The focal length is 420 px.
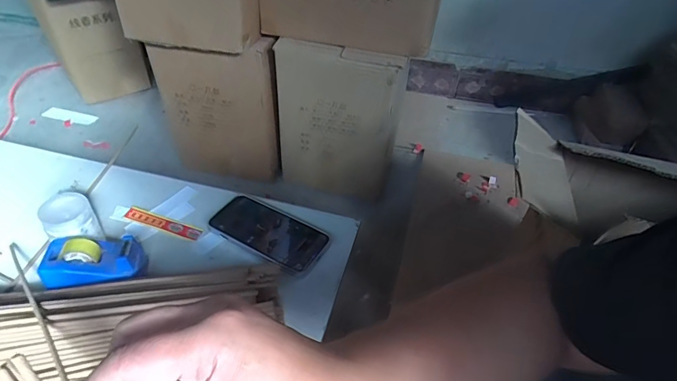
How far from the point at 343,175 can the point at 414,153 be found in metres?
0.329

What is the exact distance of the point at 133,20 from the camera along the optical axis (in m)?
1.024

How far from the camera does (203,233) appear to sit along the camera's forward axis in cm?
56.7

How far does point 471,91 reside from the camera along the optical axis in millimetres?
1638

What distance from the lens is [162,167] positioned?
1.380 m

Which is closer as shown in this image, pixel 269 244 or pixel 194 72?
pixel 269 244

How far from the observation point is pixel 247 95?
1.121m

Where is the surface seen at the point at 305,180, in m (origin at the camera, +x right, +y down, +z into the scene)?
(-0.096, -0.030, 1.251)

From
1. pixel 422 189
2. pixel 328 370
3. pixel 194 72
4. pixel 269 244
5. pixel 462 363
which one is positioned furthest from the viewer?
pixel 422 189

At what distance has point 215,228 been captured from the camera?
1.841 ft

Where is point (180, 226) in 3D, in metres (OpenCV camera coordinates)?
(-0.215, 0.049, 0.575)

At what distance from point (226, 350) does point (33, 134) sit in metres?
1.678

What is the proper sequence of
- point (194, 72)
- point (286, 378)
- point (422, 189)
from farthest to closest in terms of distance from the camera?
point (422, 189) → point (194, 72) → point (286, 378)

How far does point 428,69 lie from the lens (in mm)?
1648

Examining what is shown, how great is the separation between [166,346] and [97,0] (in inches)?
61.11

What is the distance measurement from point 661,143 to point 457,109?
648 mm

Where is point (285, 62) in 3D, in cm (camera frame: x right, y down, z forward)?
(-12.9, -31.2, 103.1)

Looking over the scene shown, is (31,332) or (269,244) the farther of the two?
(269,244)

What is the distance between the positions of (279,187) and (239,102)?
0.927 ft

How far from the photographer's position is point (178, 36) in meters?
1.030

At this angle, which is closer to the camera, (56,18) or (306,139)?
(306,139)

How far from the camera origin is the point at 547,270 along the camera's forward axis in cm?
33.8

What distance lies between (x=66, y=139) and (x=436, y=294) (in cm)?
156.1
